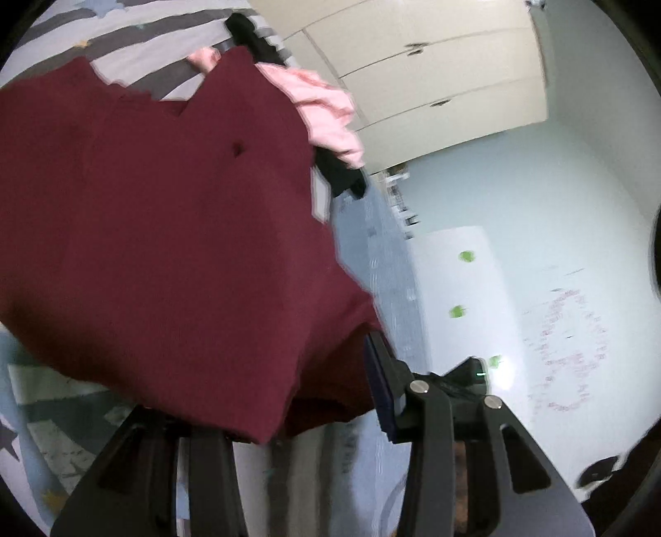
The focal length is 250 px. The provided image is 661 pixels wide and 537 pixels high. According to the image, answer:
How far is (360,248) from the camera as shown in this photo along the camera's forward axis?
658mm

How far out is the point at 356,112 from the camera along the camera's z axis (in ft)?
4.529

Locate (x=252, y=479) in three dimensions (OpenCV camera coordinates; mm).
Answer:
(-68, 203, 175)

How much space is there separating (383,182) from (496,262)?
0.962 meters

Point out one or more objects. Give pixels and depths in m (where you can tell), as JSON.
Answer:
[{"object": "pink garment", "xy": [326, 107], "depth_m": 0.472}, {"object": "striped bed", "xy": [144, 33]}, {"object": "maroon shirt", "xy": [165, 227]}]

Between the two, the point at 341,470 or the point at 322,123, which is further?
the point at 322,123

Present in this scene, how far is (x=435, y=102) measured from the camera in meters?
1.276

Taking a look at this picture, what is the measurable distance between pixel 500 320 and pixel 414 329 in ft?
2.120

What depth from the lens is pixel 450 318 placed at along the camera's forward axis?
4.290ft

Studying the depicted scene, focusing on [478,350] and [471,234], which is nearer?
[478,350]

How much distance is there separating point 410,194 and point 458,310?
1.160 metres

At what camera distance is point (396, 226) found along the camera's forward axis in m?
1.303

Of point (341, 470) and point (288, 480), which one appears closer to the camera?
point (288, 480)

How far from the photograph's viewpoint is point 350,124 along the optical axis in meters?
1.465

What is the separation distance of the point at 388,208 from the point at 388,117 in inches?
27.55

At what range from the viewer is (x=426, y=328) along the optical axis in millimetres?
1349

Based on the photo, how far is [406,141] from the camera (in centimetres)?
155.8

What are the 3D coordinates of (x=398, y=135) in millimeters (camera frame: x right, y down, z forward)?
(524, -924, 1523)
